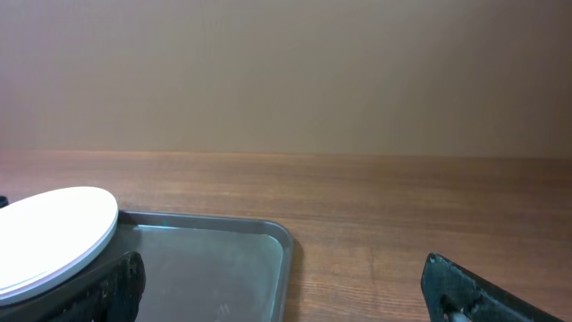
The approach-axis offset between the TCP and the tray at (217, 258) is 20.0 centimeters.
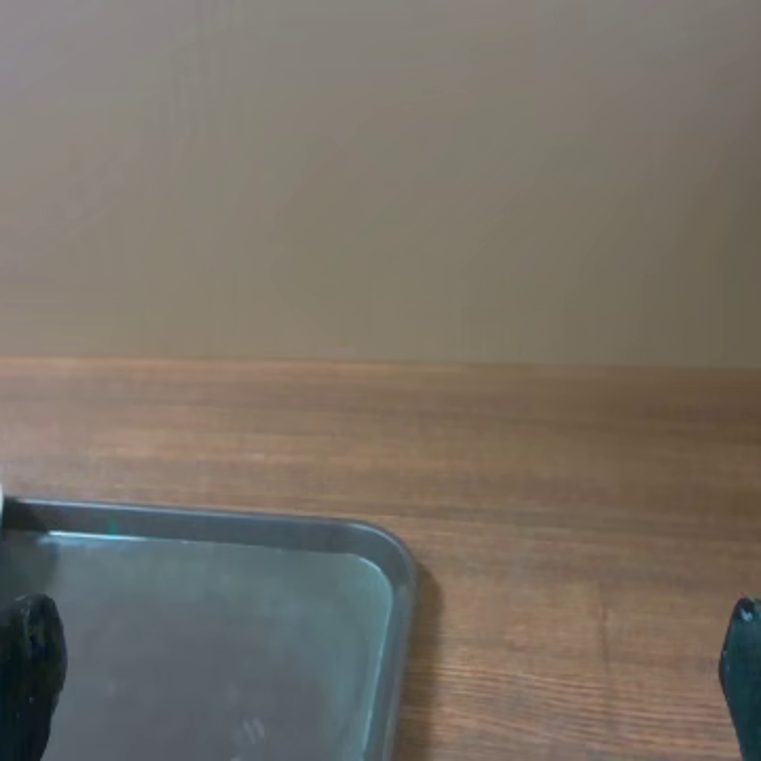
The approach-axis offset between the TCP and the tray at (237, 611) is 19.9 centimeters.
